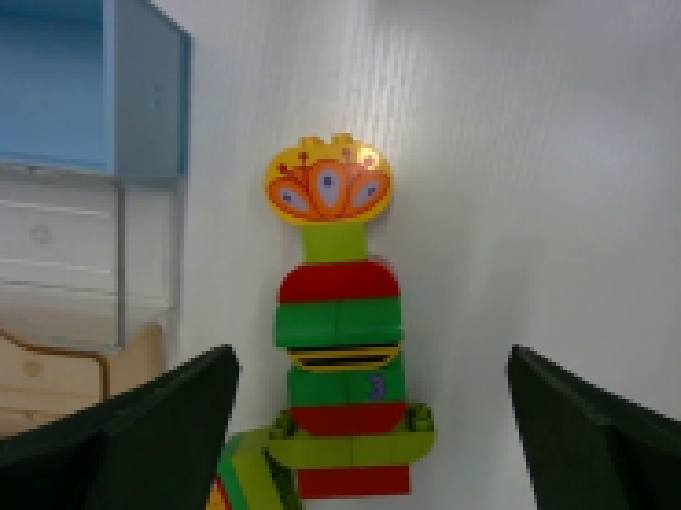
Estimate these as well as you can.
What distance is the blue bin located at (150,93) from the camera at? 21.8 centimeters
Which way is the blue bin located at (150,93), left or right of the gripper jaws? Left
